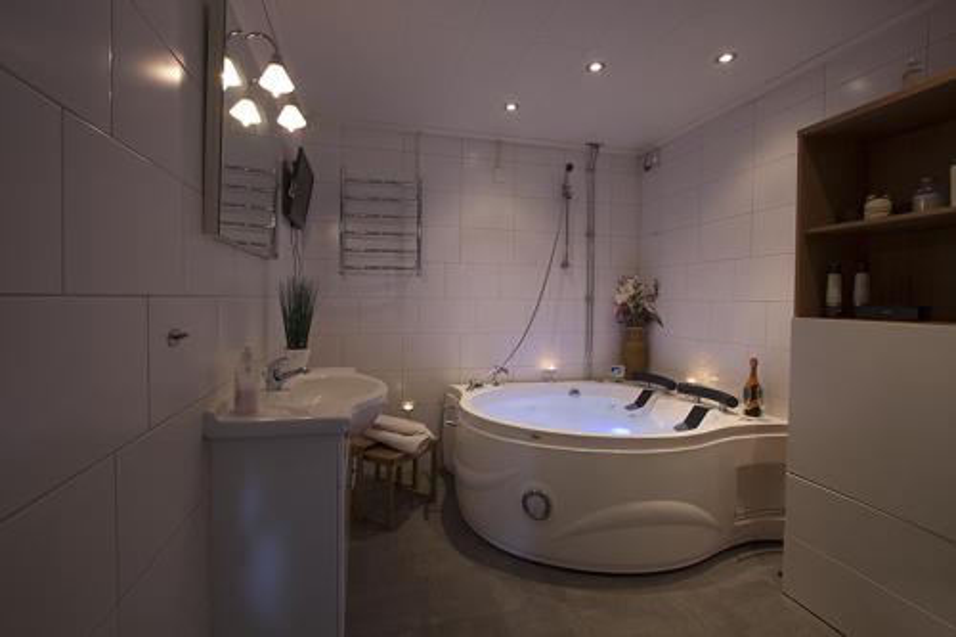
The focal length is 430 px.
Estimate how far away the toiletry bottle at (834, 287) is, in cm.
177.3
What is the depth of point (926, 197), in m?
1.537
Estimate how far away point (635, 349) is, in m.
3.303
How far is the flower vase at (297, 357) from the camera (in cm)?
185.4
